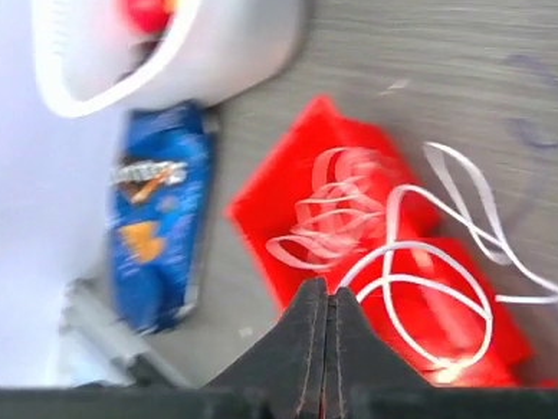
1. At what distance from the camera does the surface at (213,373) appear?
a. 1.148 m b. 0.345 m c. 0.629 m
c
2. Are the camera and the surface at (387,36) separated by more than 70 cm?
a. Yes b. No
b
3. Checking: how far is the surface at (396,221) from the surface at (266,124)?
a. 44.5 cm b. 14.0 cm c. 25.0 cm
c
